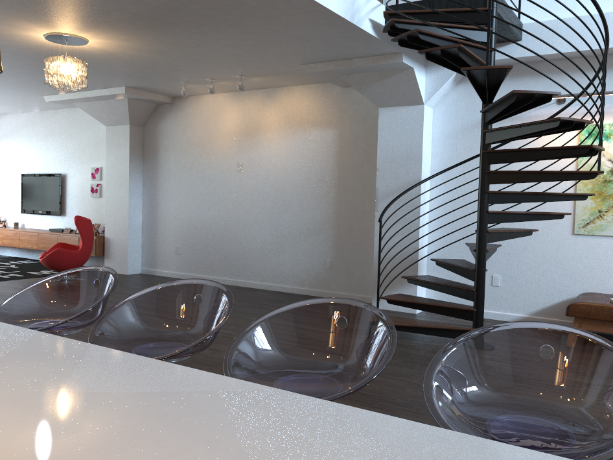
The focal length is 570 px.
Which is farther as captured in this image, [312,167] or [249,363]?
[312,167]

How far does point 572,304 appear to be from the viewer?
219 inches

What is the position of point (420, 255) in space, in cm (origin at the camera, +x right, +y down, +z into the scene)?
(141, 32, 709)

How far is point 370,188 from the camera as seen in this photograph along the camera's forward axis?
25.2ft

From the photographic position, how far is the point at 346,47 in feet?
20.2

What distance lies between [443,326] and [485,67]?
242 cm

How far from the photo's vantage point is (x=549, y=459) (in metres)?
1.10

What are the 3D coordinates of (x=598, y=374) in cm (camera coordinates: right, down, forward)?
(76, 37, 149)

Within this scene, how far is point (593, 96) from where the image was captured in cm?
623

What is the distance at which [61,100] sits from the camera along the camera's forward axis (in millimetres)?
9550

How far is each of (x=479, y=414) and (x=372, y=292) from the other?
20.4 feet

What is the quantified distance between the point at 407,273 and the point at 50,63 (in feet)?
15.2

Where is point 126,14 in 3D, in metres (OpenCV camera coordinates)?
(-1.64, -1.96, 5.24)

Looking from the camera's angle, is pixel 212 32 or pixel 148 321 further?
pixel 212 32

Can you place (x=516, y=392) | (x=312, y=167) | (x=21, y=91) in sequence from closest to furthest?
1. (x=516, y=392)
2. (x=312, y=167)
3. (x=21, y=91)

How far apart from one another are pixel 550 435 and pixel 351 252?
21.2 ft

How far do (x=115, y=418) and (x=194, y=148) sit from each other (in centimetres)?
839

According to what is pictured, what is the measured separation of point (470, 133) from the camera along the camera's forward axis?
22.8ft

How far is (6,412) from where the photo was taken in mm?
1246

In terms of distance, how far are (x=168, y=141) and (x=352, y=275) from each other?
402 cm

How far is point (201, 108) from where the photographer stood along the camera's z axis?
9.22 meters

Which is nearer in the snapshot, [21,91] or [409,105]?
[409,105]

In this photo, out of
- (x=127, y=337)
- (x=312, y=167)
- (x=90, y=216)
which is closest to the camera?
(x=127, y=337)
